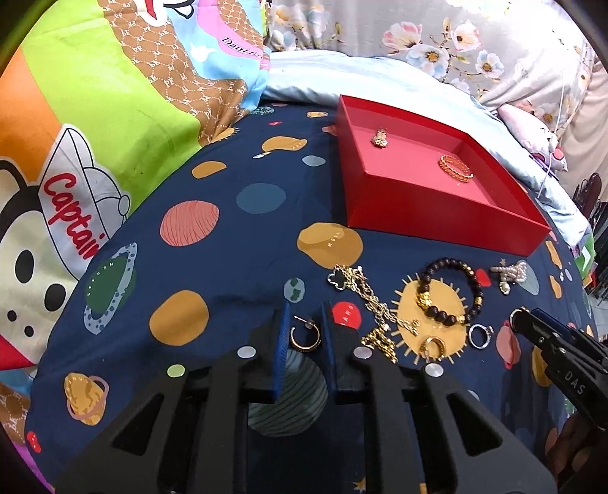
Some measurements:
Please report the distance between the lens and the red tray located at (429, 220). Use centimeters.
16.2 cm.
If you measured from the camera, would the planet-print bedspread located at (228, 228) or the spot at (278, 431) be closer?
The spot at (278, 431), it seems.
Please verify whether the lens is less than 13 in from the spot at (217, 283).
yes
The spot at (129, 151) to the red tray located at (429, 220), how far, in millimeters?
Roughly 253 mm in a straight line.
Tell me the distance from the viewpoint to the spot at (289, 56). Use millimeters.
It's 643 mm away.
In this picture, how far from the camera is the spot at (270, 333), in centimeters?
Close to 8.6 cm.
